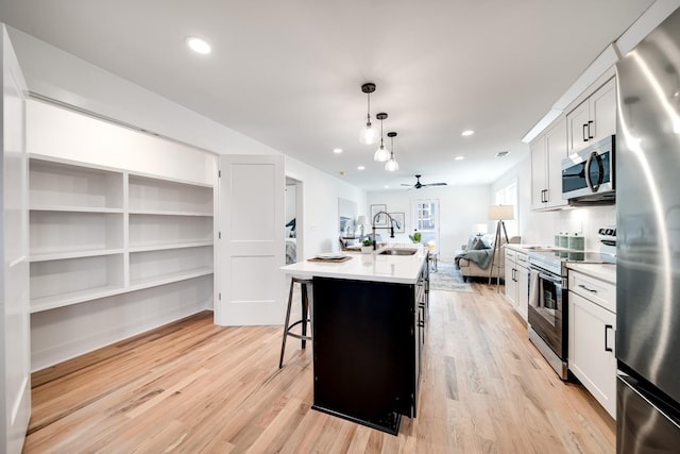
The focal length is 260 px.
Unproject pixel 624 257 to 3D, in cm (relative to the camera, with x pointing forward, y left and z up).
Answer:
(95, -104, -11)

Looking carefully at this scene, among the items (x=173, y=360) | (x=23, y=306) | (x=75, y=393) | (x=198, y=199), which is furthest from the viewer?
(x=198, y=199)

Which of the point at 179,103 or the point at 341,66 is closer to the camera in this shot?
the point at 341,66

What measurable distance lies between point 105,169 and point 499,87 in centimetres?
373

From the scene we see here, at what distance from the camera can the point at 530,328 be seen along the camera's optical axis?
2.71 meters

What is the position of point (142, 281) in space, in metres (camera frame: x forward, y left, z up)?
(2.95, 2.22, -0.61)

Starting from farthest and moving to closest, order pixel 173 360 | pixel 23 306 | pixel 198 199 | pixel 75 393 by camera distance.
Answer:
pixel 198 199
pixel 173 360
pixel 75 393
pixel 23 306

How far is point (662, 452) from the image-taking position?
81cm

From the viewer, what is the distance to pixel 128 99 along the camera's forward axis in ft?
7.34

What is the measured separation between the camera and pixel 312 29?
5.35ft

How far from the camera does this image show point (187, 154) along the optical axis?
3.48m

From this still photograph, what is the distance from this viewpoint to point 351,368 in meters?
1.70

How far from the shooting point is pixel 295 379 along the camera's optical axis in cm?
211

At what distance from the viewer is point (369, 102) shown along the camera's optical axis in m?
2.61

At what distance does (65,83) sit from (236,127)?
1568 mm

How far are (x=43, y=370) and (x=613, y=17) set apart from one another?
15.9ft

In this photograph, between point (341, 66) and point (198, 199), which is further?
point (198, 199)

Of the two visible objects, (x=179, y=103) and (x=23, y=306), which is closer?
(x=23, y=306)

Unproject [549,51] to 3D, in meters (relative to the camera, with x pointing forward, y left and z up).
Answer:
(1.85, -1.49, 1.24)

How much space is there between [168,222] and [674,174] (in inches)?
162

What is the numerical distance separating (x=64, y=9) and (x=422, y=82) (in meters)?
2.41

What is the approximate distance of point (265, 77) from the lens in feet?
7.11

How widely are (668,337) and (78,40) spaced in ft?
10.9
